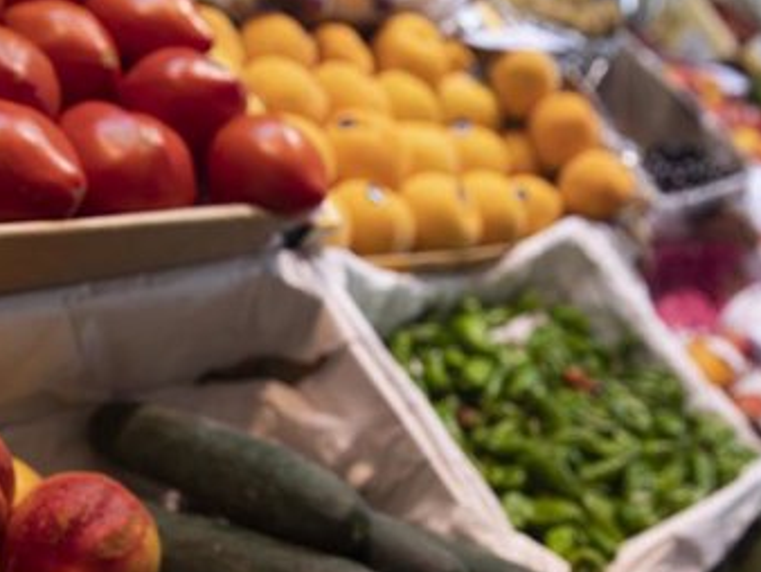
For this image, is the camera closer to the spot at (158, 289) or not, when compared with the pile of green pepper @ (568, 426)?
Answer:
Yes.
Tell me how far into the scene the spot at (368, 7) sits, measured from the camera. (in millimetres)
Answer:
Around 1361mm.
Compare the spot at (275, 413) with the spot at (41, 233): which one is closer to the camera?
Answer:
The spot at (41, 233).
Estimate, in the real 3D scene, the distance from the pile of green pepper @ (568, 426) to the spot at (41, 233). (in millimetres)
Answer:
Around 499mm.
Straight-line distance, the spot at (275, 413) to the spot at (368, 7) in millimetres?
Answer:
Around 500mm.
